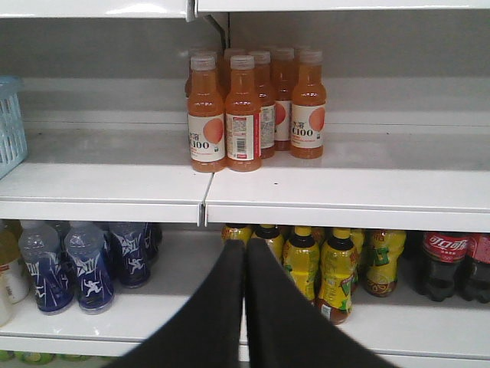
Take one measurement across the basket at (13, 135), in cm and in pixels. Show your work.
True size ~ 16.2 cm
Edge pixels: (13, 77), (13, 168)
Size in the image = 168 - 77 = 91 px
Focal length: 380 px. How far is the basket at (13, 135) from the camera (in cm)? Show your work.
Distance = focal length * true size / size in the image = 380 * 16.2 / 91 = 67.6 cm
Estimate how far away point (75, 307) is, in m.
0.783
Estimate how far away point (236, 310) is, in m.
0.078
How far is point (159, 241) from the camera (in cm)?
96.7
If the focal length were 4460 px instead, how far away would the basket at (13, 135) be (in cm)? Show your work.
Distance = focal length * true size / size in the image = 4460 * 16.2 / 91 = 794.0 cm
